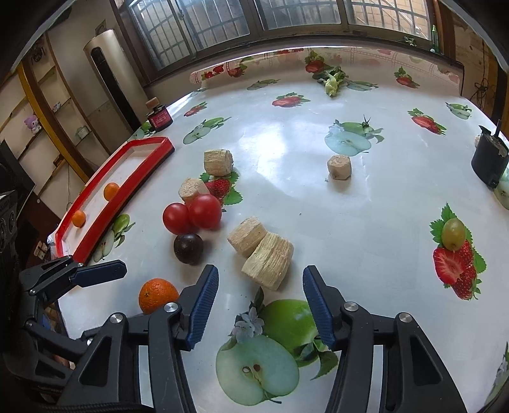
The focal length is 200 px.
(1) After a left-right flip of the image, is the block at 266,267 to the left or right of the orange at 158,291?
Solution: left
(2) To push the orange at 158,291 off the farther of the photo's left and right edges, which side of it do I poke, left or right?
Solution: left
